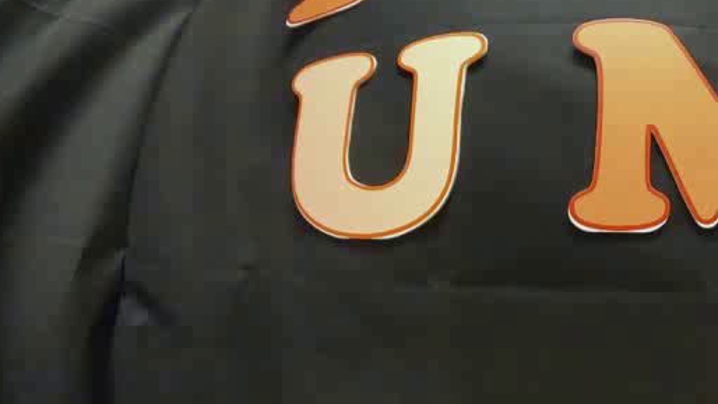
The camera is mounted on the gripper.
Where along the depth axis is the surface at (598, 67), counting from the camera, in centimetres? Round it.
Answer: Around 53 centimetres.
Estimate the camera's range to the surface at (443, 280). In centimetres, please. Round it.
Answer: Around 60 centimetres.
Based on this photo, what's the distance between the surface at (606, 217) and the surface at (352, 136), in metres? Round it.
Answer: Around 0.41 metres.
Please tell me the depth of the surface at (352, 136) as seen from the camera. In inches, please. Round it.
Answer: Around 28 inches.
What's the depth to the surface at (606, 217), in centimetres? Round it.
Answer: Around 49 centimetres.
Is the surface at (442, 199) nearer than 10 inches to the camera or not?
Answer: No.
